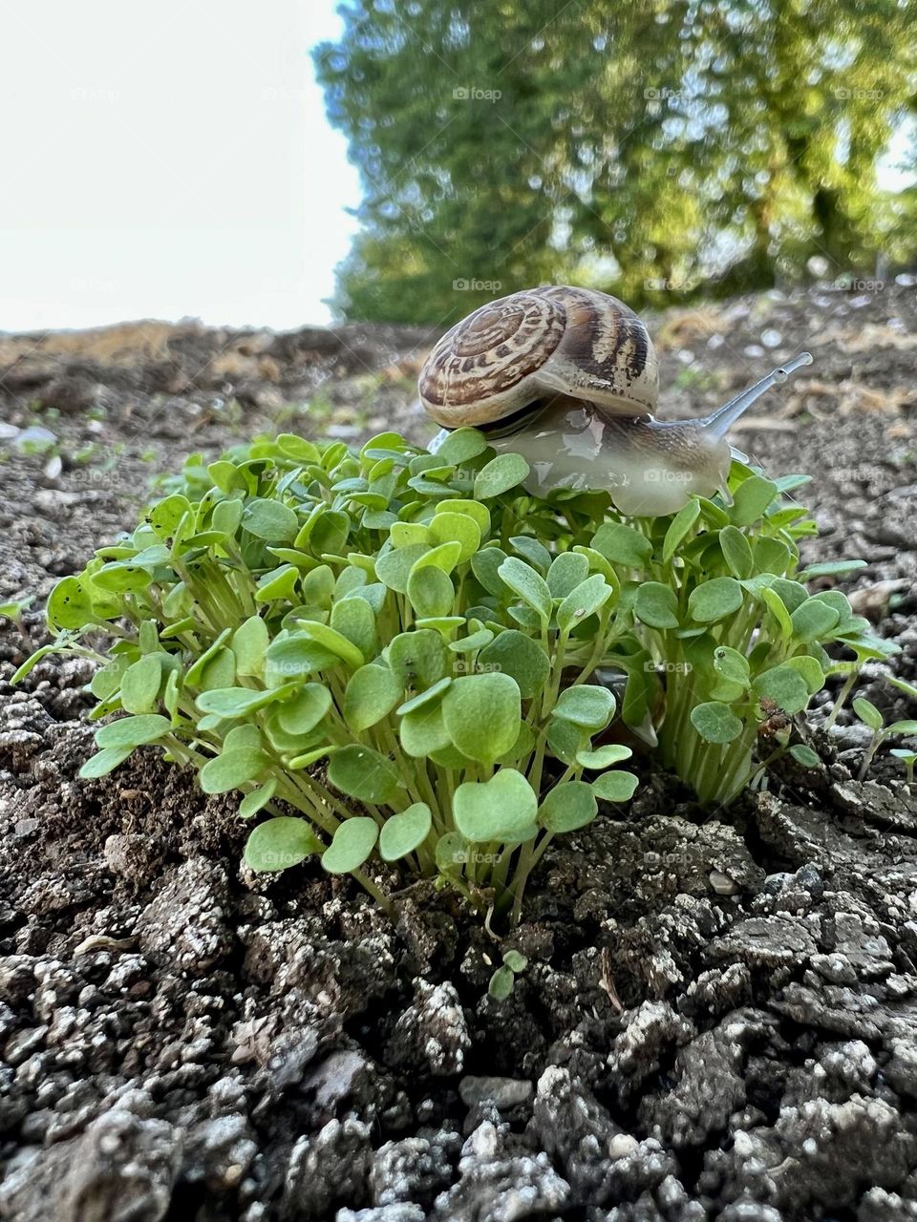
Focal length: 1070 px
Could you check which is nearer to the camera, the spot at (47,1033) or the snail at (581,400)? spot at (47,1033)
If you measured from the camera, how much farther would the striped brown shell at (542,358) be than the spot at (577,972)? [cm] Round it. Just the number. 5
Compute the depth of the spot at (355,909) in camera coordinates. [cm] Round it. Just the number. 9
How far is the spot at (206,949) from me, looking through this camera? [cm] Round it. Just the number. 9
